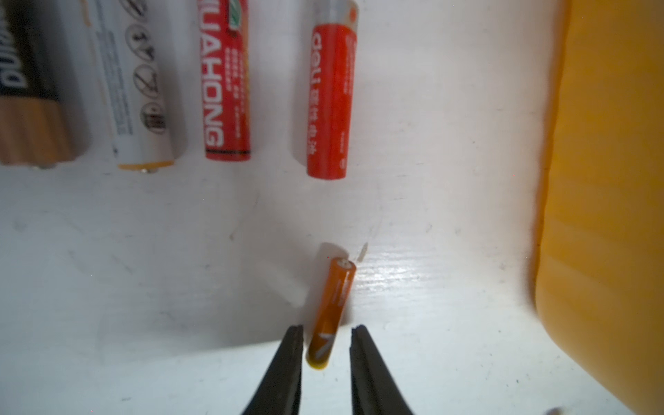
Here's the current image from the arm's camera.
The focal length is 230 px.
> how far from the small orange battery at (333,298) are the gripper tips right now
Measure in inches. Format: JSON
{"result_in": 0.7}
